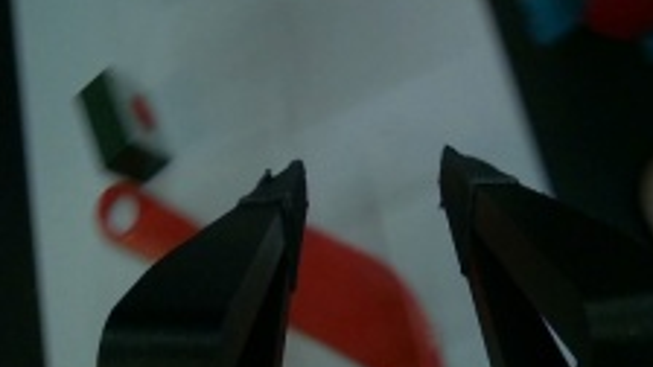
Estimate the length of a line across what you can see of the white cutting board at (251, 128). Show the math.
Real size ≈ 28.2 cm
Edge pixels: (26, 149), (519, 104)
Size in the image = sqrt((519 - 26)^2 + (149 - 104)^2) = 495 px
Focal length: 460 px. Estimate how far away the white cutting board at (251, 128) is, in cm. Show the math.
Depth = focal length * real size / size in the image = 460 * 28.2 / 495 = 26.2 cm
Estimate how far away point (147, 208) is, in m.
0.249
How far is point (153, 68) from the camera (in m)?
0.265
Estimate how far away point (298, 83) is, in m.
0.249
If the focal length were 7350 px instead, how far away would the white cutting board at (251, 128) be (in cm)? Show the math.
Depth = focal length * real size / size in the image = 7350 * 28.2 / 495 = 418.7 cm
